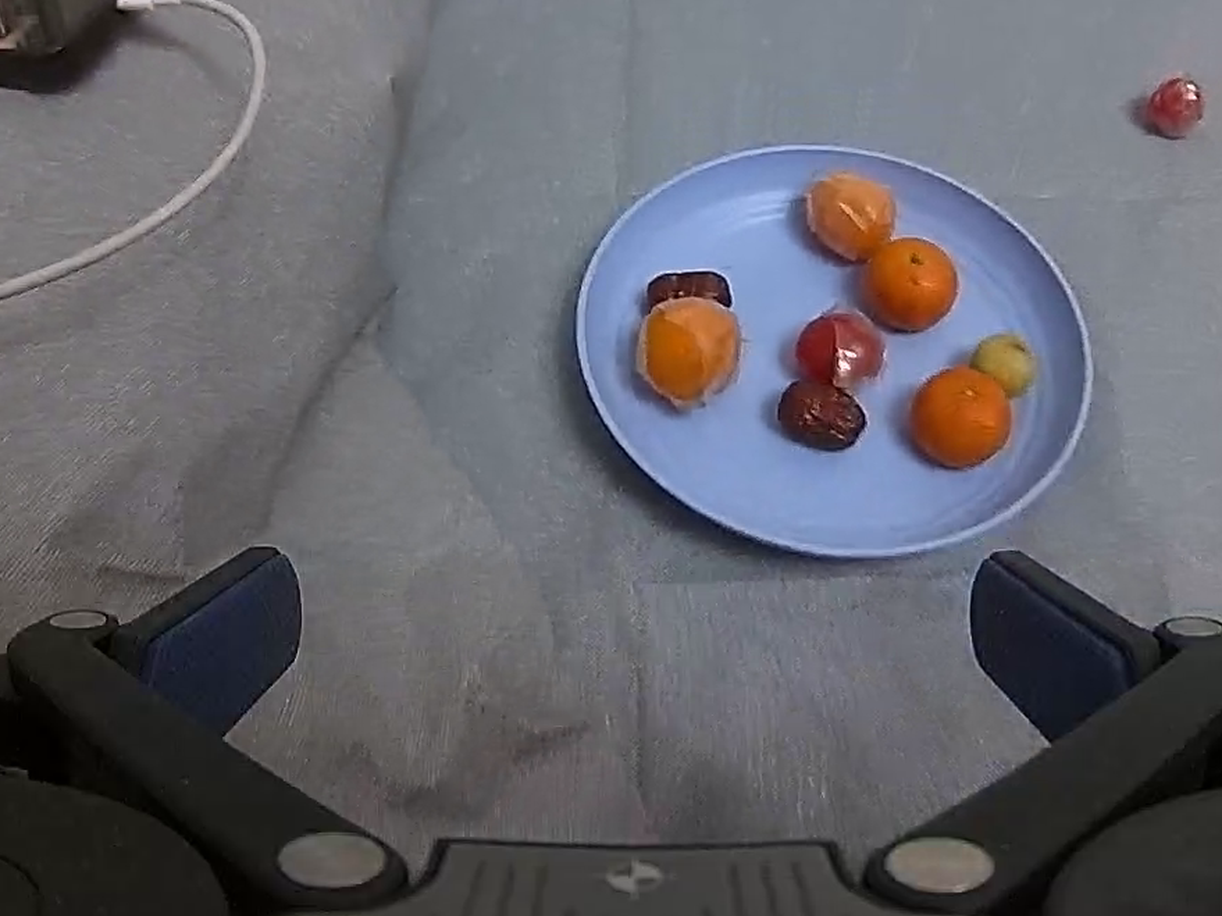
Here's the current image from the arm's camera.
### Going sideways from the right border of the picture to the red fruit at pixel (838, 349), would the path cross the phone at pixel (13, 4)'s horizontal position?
no

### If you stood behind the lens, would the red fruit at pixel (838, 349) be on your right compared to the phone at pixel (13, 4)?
yes

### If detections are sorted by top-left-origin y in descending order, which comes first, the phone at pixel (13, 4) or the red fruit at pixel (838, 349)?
the red fruit

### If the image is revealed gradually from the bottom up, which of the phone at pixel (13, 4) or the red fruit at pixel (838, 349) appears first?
the red fruit

